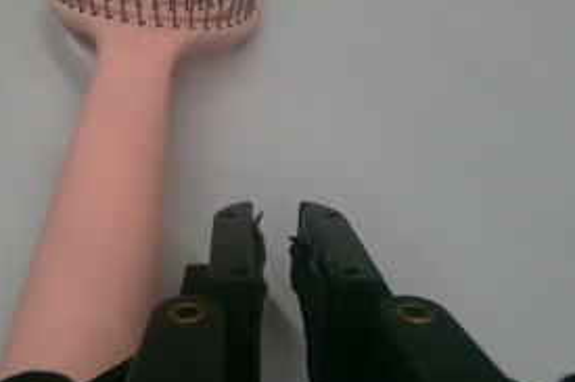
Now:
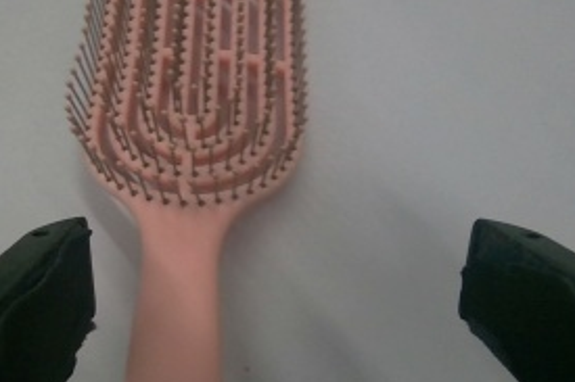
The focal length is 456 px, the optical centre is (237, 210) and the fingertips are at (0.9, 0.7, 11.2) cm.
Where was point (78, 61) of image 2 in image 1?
out of view
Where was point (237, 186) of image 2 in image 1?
[194, 22]
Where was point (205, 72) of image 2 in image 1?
out of view
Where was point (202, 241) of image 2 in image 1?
[157, 50]
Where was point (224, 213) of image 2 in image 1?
[181, 36]
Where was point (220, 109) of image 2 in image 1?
out of view
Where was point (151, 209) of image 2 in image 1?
[110, 25]
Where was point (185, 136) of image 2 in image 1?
out of view
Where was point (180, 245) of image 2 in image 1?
[134, 47]
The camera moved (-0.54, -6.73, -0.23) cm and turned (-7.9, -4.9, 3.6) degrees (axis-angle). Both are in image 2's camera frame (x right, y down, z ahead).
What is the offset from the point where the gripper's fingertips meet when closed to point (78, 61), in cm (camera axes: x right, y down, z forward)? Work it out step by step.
Match in image 1: out of view, so can't triangulate
Depth by eye ≈ 15.3 cm
Right of the camera = (x - centre x) * depth / focal length = (78 - 237) * 15.3 / 456 = -5.3 cm
Down from the camera = (y - centre y) * depth / focal length = (61 - 210) * 15.3 / 456 = -5.0 cm
From the fingertips = (right, down, depth) - fingertips = (-5.3, -5.0, 15.3) - (0.9, 0.7, 11.2) = (-6.2, -5.7, 4.1) cm
Between the fingers? no
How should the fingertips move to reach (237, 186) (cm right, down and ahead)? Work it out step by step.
Match in image 1: (194, 22)
Lens distortion: small
Corrected for the turn = (194, 22) rotated by (7.9, 4.9, -3.6) degrees = (217, -53)
Disparity in y = -53 - 186 = -239 px
Pixels from centre = -53 - 210 = -263 px
Depth = (focal length * move down - pixels from centre * move ahead) / disparity = (456 * (-6.73) - (-263) * (-0.23)) / (-239) = (-3068.88 - 60.49) / (-239) = -3129.37 / (-239) = 13.1 cm
Right of the camera = (x - centre x) * depth / focal length = (237 - 237) * 13.1 / 456 = 0.0 cm
Down from the camera = (y - centre y) * depth / focal length = (186 - 210) * 13.1 / 456 = -0.7 cm
From the fingertips = (right, down, depth) - fingertips = (0.0, -0.7, 13.1) - (0.9, 0.7, 11.2) = (-0.9, -1.4, 1.9) cm
Between the fingers? no
